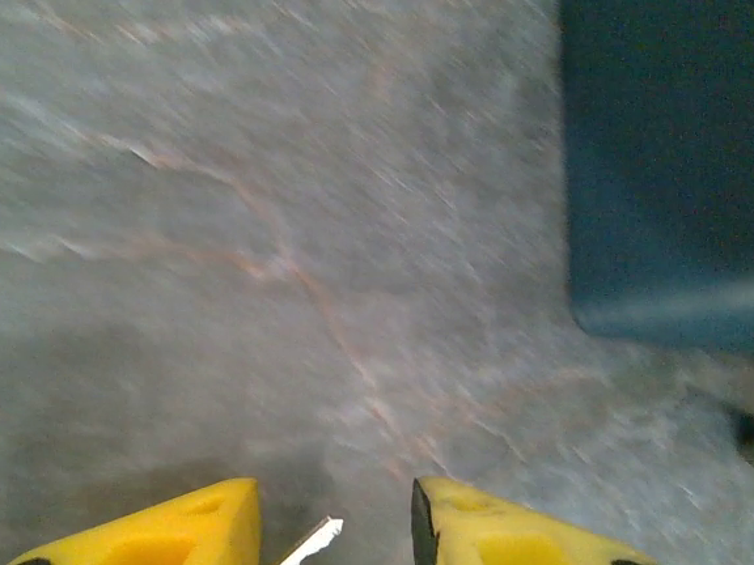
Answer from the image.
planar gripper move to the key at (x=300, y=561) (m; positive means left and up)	[0.008, -0.018]
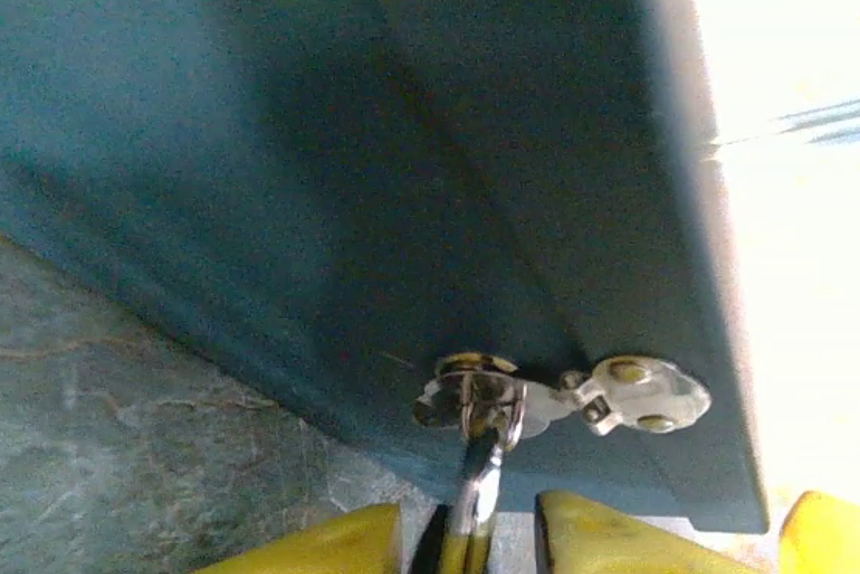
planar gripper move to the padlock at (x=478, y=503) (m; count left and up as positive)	[0.000, 0.013]
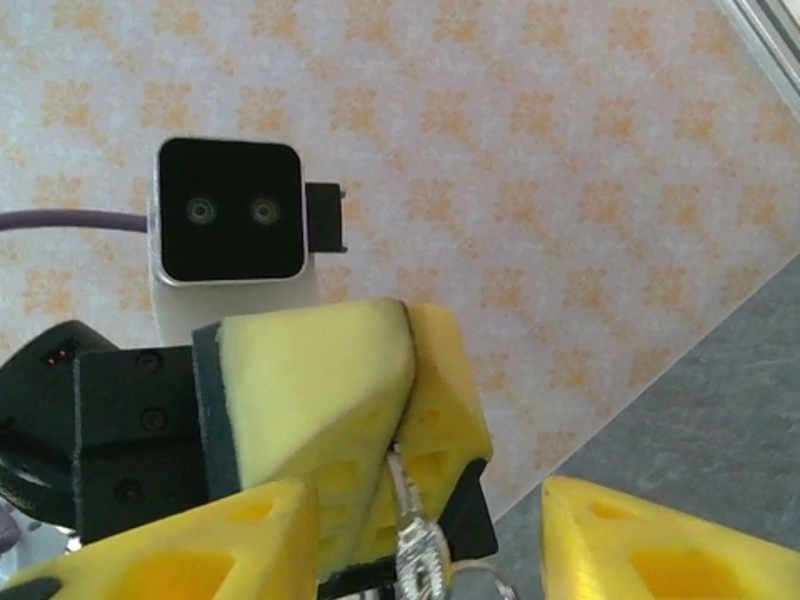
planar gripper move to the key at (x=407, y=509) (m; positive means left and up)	[0.004, -0.018]
